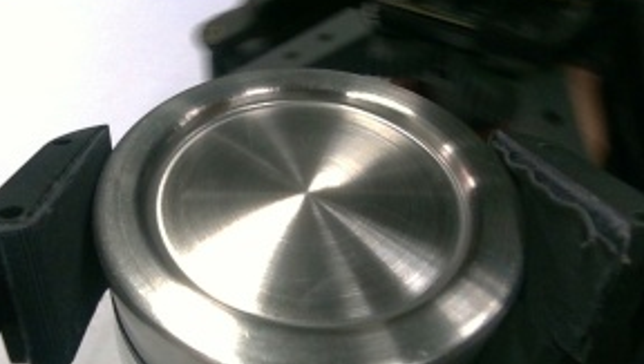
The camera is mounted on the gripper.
The camera depth at the point at (439,235) is 8 centimeters.
In this image, the depth of the point at (352,21) is roughly 13 centimeters.
The distance between the lens and the point at (484,188) is 9 centimeters.
The segment joining the point at (23,353) and the point at (484,188) has a length of 8 centimeters.
Comparing the point at (423,345) with the point at (121,41), the object at greater depth is the point at (121,41).
